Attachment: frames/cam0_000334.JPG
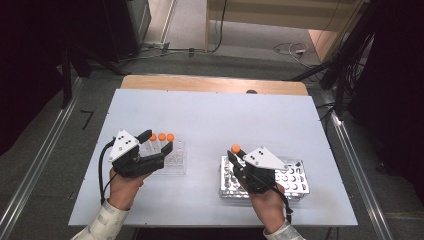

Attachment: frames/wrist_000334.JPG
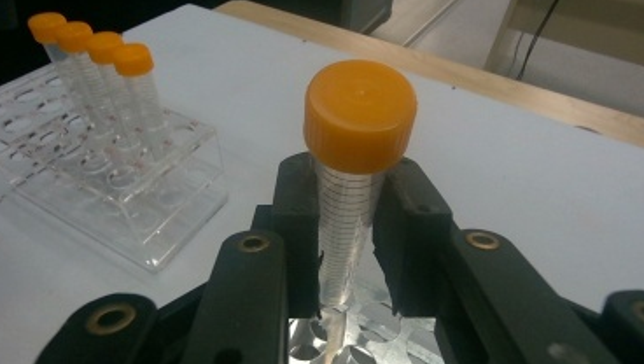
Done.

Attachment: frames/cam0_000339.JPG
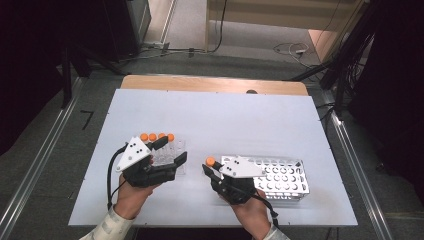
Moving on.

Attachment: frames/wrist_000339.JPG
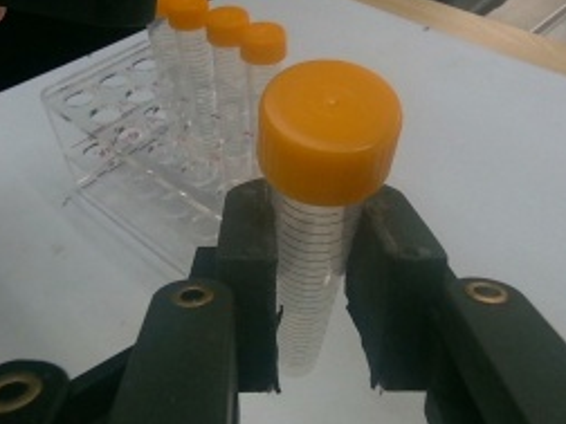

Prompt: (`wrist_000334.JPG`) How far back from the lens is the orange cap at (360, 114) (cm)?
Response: 6.8

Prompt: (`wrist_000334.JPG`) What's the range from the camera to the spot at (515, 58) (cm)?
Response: 148.3

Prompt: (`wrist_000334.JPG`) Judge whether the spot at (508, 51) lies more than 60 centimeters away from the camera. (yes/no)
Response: Yes.

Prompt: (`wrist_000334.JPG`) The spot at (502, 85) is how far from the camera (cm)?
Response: 48.8

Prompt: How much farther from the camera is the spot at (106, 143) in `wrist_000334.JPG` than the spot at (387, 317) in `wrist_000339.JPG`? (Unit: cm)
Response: 15.8

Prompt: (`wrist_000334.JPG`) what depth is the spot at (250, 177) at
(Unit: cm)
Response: 32.0

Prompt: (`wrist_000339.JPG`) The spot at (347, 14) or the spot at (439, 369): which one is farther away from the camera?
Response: spot at (347, 14)

